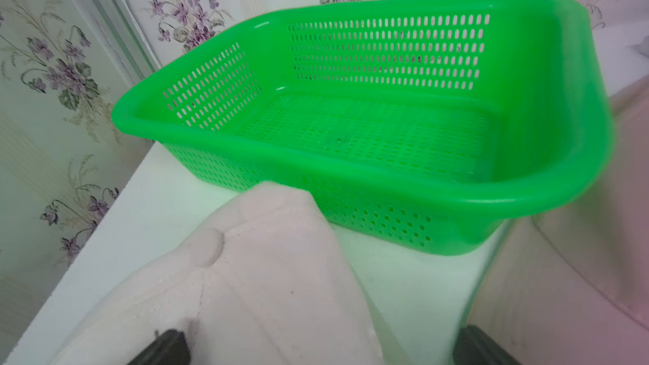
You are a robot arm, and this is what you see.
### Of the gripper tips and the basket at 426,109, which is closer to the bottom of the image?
The gripper tips.

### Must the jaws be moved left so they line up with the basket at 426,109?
No.

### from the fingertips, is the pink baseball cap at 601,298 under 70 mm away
No.

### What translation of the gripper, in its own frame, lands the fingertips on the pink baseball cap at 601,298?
138 mm right, 23 mm down, 37 mm forward.

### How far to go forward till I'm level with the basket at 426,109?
262 mm.

